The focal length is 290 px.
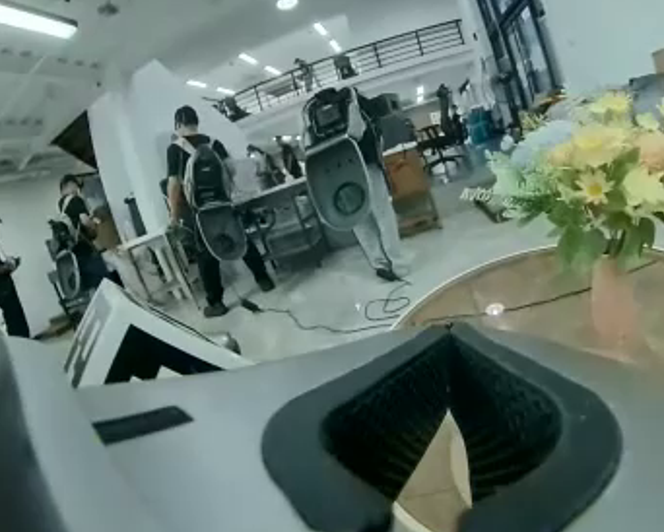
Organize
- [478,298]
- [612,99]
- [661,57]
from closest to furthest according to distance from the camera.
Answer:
[612,99] < [478,298] < [661,57]

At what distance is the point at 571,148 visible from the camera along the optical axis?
0.557 ft

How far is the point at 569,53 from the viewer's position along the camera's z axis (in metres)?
2.084

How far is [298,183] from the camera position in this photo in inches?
100.08

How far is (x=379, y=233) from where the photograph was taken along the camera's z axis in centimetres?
182.1

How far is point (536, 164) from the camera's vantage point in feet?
0.729

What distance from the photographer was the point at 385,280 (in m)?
1.892

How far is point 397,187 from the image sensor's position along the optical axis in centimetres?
230.7

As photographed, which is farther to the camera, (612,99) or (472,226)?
(472,226)

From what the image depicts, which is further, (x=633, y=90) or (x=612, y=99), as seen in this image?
(x=633, y=90)

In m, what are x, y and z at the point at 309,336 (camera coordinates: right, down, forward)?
(-0.123, 0.373, 1.667)

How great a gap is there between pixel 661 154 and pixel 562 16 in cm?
403.6

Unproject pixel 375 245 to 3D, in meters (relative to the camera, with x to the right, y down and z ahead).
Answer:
(0.266, -0.122, 1.857)

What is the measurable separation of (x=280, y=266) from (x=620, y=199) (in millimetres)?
3001

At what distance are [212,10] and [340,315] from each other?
9.892 ft

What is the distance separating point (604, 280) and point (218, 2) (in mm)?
3541

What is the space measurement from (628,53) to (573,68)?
3.482 ft

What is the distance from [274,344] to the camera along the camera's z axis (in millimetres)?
1758

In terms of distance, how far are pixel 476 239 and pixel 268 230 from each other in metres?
2.007

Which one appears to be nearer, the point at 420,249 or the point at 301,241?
the point at 420,249

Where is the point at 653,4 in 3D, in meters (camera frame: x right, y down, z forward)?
(2.365, -1.964, 0.707)

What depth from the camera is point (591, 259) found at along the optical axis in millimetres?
194

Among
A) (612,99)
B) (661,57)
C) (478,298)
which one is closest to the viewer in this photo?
(612,99)
